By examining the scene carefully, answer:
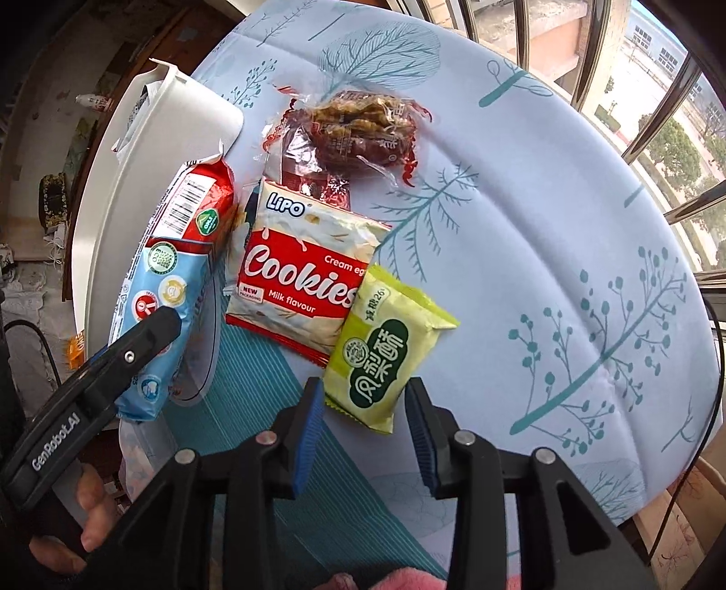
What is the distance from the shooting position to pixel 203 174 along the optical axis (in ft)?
0.388

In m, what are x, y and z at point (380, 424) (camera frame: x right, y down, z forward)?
(0.007, 0.049, 0.116)

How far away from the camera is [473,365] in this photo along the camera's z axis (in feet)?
0.341

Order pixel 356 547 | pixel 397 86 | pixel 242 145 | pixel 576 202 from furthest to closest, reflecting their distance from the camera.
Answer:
pixel 242 145, pixel 356 547, pixel 397 86, pixel 576 202

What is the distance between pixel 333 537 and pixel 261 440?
128mm

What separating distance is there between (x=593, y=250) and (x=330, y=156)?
0.395 ft

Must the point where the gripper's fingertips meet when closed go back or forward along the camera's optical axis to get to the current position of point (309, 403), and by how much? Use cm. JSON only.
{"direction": "back", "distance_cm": 3.3}

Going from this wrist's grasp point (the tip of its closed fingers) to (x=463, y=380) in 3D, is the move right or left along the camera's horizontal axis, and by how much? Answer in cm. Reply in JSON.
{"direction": "right", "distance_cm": 4.0}

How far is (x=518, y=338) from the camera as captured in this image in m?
0.096

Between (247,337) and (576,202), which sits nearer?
(576,202)

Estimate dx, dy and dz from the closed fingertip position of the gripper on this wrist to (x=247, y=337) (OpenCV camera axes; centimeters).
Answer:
(-6.9, -2.2, 2.3)

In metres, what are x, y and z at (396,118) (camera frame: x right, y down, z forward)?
(0.014, -0.087, 0.101)

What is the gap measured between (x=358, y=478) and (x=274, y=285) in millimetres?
107

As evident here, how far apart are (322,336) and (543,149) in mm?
130

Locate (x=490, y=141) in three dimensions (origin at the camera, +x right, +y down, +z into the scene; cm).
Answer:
(5.5, -7.4, 9.4)

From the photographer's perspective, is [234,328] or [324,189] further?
[234,328]

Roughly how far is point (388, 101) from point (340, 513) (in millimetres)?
223

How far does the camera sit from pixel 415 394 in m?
0.097

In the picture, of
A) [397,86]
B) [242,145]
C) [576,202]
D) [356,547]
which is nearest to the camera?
[576,202]

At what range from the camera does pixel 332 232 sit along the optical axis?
114 millimetres

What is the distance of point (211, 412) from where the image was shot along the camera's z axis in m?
0.178

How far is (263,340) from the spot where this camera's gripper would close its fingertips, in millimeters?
63

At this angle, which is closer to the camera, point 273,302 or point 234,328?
point 273,302

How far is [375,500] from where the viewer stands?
124 millimetres

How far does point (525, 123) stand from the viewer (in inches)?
3.37

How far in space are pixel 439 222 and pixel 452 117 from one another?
0.175ft

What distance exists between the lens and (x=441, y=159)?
4.08 inches
